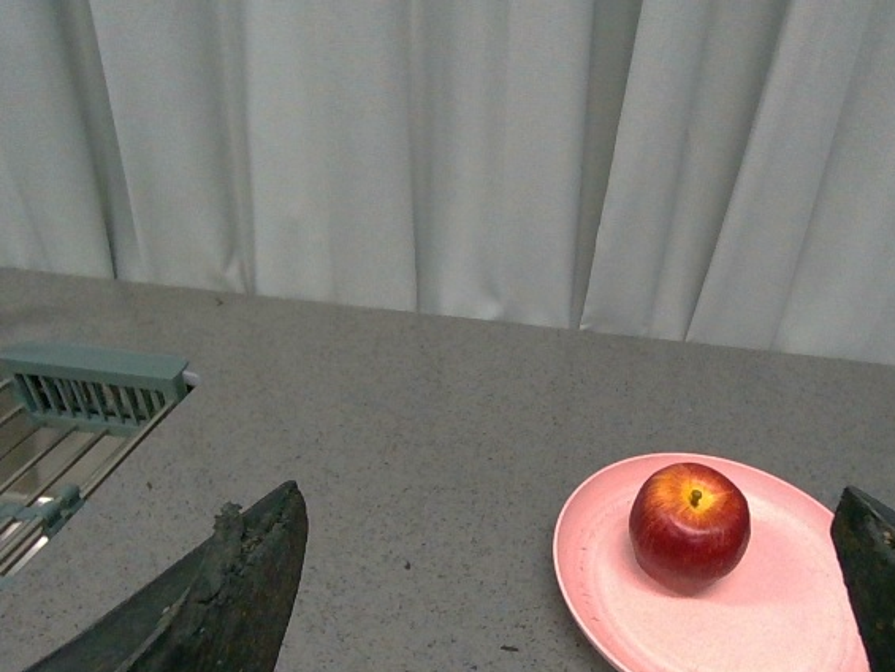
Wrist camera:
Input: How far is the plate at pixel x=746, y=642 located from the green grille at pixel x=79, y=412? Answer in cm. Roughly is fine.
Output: The distance is about 66 cm.
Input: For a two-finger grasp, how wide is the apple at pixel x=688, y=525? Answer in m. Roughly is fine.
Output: Around 0.08 m, I'd say.
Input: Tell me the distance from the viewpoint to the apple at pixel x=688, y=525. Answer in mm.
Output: It's 402 mm away.
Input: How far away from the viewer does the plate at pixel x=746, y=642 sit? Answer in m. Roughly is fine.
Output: Estimated at 0.40 m.
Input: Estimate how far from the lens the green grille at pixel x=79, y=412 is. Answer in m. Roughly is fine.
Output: Close to 0.65 m.
